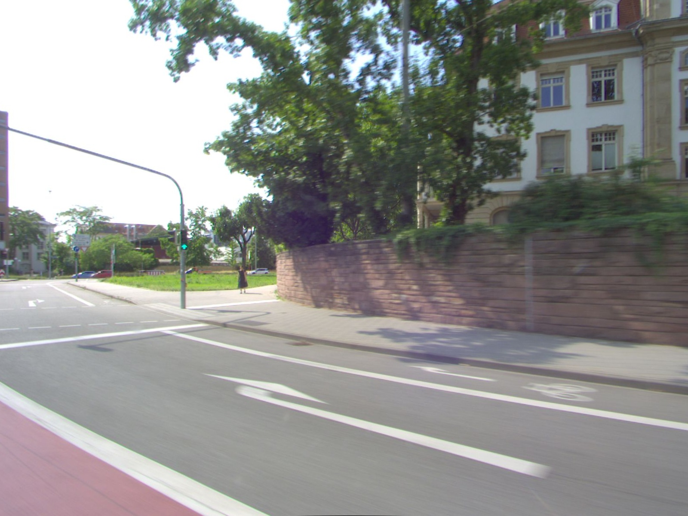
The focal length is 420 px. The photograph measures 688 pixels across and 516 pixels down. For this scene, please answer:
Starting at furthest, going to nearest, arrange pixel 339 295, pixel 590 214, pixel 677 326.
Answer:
pixel 339 295
pixel 590 214
pixel 677 326

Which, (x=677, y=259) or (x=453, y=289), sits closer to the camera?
(x=677, y=259)

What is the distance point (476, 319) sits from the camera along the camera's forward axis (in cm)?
1071

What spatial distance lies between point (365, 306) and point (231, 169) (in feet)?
19.3

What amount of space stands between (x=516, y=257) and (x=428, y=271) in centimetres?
254

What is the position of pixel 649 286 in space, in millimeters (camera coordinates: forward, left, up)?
(8333, -6087, -537)

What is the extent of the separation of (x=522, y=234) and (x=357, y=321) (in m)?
4.86

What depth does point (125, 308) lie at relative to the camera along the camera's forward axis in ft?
56.7

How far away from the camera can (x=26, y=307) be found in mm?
17003

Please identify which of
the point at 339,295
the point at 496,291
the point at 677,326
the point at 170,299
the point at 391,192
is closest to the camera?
the point at 677,326

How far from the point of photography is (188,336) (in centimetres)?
1014

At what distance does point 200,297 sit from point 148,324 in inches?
383

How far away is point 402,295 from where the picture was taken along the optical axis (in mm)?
12528

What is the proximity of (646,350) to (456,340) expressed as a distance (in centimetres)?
345

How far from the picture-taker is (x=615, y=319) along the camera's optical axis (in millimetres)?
8670

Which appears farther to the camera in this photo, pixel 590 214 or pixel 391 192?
pixel 391 192

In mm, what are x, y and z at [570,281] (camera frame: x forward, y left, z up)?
(9223, -4981, -496)

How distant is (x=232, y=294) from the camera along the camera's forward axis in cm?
2338

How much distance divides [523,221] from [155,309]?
45.5ft

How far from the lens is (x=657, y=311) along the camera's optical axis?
8.23 meters

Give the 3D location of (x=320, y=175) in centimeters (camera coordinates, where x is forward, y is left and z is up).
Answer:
(1835, 99, 342)

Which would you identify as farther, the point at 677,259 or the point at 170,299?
the point at 170,299

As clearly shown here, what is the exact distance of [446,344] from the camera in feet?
28.6
